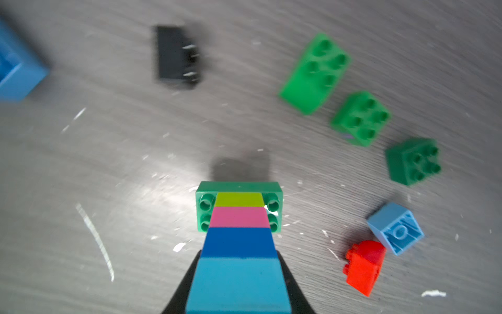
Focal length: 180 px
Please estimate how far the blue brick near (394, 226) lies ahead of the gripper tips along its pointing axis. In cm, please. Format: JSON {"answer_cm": 6.0}
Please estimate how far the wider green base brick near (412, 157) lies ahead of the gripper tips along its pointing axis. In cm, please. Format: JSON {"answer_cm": 7.4}
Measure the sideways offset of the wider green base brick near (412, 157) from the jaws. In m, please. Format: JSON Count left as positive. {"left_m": -0.145}
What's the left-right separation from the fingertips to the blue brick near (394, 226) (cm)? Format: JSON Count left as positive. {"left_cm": -14.4}
